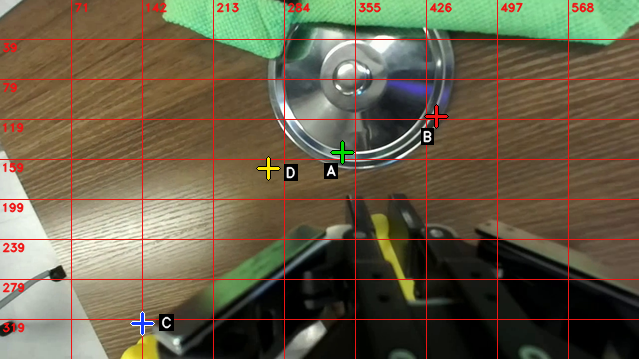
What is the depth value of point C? About 288 millimeters.
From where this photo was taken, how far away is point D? About 221 millimeters.
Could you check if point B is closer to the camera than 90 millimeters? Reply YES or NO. NO.
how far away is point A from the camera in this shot About 203 millimeters.
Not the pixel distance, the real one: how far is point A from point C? About 216 millimeters.
